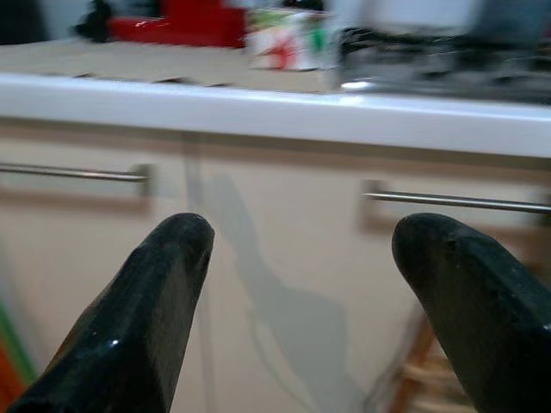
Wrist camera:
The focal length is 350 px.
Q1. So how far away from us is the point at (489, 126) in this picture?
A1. 0.306 metres

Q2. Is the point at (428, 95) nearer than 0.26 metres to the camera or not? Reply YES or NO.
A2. NO

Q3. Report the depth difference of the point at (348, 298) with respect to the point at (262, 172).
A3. 0.077 metres

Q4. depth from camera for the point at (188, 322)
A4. 0.084 metres

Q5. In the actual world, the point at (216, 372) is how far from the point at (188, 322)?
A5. 0.537 metres

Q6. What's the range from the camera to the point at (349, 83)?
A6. 0.352 metres

